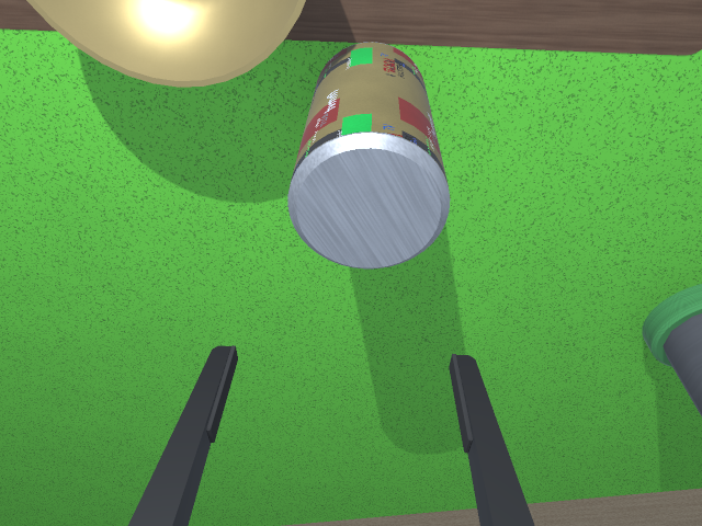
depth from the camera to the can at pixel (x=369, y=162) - 171 millimeters
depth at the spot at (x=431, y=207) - 183 millimeters
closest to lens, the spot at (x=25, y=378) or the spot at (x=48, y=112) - The spot at (x=48, y=112)
